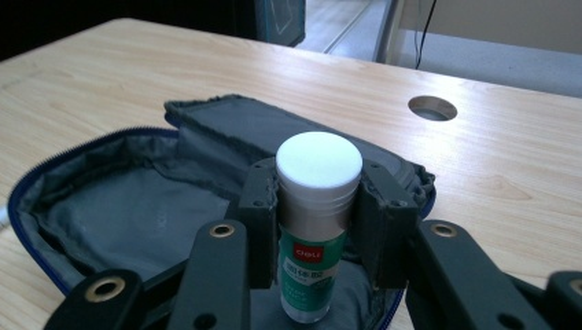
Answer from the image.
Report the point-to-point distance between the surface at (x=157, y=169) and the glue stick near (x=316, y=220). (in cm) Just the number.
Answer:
18.7
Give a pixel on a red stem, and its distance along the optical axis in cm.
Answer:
no red stem in view
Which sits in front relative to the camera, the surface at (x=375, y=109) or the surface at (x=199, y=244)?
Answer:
surface at (x=199, y=244)
